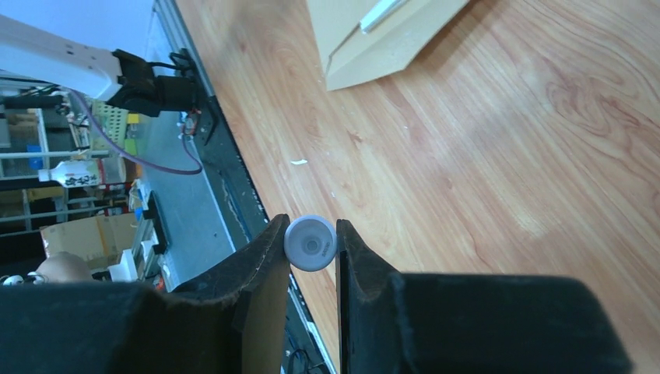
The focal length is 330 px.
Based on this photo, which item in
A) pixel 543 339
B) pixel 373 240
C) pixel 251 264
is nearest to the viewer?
pixel 543 339

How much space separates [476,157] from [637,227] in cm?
10.2

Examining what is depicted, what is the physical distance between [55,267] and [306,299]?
898 mm

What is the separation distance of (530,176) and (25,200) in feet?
17.839

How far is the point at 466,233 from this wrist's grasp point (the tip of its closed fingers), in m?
0.169

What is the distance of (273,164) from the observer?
1.525 ft

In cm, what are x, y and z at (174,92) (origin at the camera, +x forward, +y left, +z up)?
(58.0, 26.5, 16.2)

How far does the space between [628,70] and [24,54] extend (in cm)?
59.2

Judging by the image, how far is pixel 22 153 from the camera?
349.5cm

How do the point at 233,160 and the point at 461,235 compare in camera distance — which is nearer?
the point at 461,235

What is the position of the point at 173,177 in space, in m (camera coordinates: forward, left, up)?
(0.768, 0.352, 0.018)

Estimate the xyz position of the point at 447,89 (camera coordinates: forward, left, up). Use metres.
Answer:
(0.267, -0.097, 0.077)

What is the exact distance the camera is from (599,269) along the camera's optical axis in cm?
20.7

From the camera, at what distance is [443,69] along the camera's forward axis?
0.268 m

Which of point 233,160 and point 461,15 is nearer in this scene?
point 461,15

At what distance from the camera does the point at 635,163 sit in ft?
0.621

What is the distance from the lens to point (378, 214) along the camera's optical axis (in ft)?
1.094

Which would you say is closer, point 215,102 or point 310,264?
point 310,264

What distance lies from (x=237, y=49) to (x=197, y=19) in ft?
0.548

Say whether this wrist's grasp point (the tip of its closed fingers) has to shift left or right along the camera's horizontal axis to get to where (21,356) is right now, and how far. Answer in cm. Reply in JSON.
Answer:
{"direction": "left", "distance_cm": 2.1}

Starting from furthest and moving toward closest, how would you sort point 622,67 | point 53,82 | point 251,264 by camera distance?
1. point 53,82
2. point 622,67
3. point 251,264

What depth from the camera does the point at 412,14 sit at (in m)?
0.281

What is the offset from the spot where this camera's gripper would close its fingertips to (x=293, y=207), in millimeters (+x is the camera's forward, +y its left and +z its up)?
(290, 38, -12)

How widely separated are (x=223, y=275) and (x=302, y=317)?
40.3cm

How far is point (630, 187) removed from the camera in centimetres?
19.2

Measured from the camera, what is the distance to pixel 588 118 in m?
0.203

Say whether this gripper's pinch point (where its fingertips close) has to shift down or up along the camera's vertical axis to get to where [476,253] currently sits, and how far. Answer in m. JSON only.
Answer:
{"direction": "down", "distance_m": 0.036}
